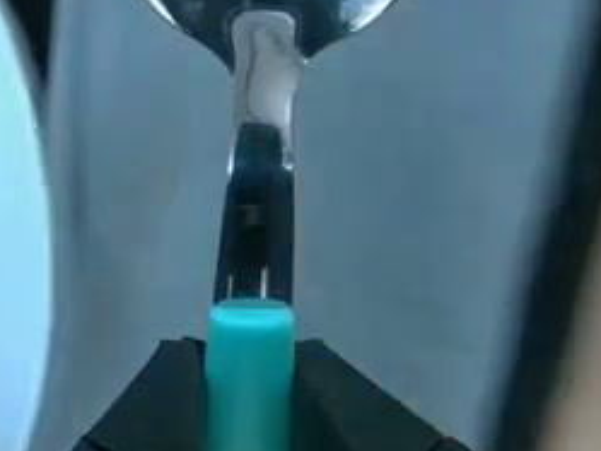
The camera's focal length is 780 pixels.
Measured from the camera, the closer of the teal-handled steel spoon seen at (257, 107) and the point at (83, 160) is the teal-handled steel spoon seen at (257, 107).
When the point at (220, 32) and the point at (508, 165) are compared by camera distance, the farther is the point at (508, 165).
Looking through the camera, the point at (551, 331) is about 0.176 metres away.
